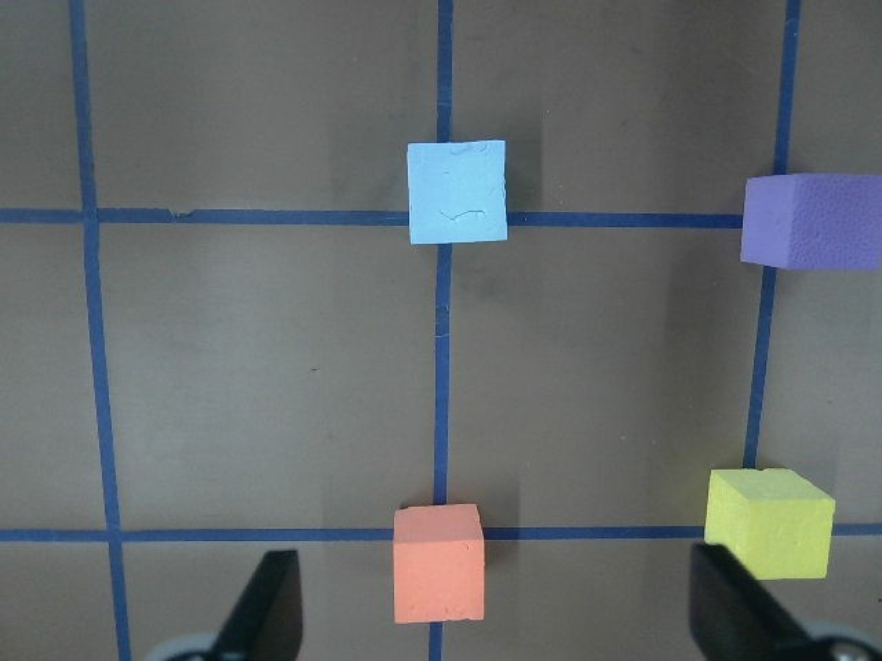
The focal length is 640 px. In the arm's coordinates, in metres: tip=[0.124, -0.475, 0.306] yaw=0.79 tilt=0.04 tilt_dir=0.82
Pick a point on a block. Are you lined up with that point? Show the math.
Block: pixel (438, 537)
Where the gripper would land: (446, 363)
Error right in the image ≈ -0.009 m
Error up in the image ≈ -0.112 m
Image right, in the arm's axes = (cos(yaw), sin(yaw)) = (cos(0.79), sin(0.79)) = (0.704, 0.710)
Image up, in the arm's axes = (-sin(yaw), cos(yaw)) = (-0.710, 0.704)
Move = error right * image right + error up * image up = -0.009 * (0.704, 0.710) + (-0.112) * (-0.710, 0.704) = (0.073, -0.085) m
Goal = tip + move = (0.124, -0.475) + (0.073, -0.085) = (0.197, -0.560) m
Length of the move = sqrt(0.073^2 + (-0.085)^2) = 0.112 m
Lined up (within 0.02 m)? 0.112 >= 0.02, so no
